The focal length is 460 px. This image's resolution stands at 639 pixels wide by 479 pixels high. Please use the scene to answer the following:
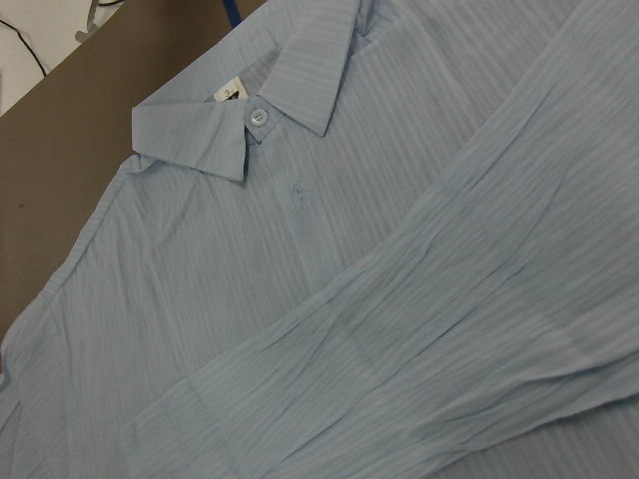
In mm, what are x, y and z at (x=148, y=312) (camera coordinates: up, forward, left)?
(-58, 354, 132)

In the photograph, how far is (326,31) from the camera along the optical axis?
321 millimetres

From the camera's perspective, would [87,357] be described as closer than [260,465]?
No

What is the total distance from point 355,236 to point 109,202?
22.9cm

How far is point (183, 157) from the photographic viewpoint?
36.0 centimetres

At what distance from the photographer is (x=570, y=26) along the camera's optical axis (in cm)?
25.2

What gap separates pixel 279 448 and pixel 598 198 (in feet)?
0.759

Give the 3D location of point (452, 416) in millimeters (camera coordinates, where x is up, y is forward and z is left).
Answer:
(-95, 245, -70)

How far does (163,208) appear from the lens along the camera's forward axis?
36.5 cm

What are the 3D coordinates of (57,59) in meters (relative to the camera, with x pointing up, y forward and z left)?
(0.250, 0.644, 0.369)

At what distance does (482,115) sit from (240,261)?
0.184 metres

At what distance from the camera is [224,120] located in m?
0.350

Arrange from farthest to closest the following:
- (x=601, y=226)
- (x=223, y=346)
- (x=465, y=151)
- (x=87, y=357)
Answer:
1. (x=87, y=357)
2. (x=223, y=346)
3. (x=465, y=151)
4. (x=601, y=226)

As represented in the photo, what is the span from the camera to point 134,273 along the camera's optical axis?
1.205ft

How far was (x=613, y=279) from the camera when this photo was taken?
224 mm

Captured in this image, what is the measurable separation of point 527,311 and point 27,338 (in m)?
0.412

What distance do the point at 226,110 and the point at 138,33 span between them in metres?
0.137

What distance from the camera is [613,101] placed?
23.7cm

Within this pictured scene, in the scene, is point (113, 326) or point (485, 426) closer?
point (485, 426)

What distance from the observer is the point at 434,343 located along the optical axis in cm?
25.6

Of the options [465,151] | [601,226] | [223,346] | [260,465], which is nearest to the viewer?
[601,226]

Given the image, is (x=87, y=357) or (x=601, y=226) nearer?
(x=601, y=226)

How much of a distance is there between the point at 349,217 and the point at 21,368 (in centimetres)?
33.4
